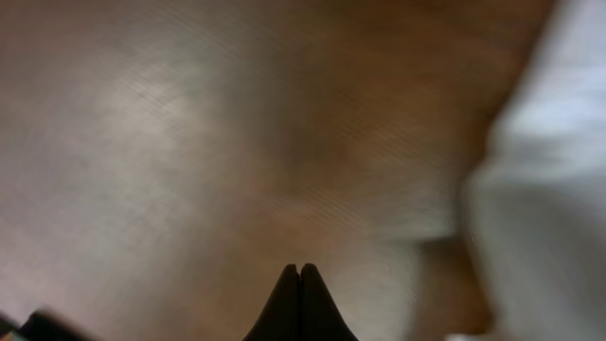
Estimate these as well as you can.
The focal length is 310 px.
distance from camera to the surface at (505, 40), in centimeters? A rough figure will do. 7 cm
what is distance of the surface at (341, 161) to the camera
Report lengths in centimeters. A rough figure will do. 10 cm
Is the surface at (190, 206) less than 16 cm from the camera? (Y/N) Y
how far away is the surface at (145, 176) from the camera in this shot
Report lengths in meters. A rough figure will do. 0.13 m
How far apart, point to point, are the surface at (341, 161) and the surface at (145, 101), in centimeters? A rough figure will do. 7 cm
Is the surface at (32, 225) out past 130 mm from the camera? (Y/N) Y
